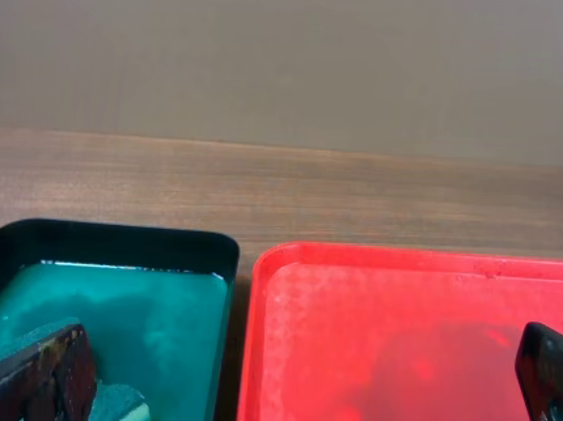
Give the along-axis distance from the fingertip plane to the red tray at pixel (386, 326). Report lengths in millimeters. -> 185mm forward.
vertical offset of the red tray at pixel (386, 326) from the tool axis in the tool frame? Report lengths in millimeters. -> 166mm down.
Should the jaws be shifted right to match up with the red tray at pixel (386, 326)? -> yep
